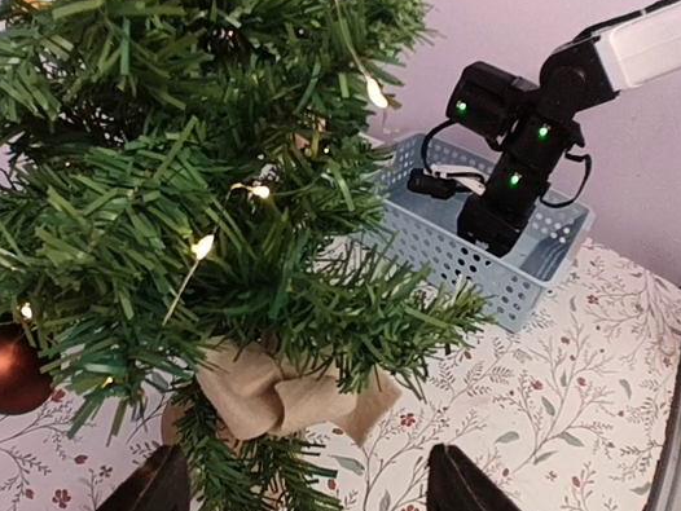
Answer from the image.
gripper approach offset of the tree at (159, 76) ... 5.7 centimeters
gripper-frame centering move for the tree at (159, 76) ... left by 4.1 centimeters / up by 8.1 centimeters
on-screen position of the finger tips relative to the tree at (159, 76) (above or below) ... below
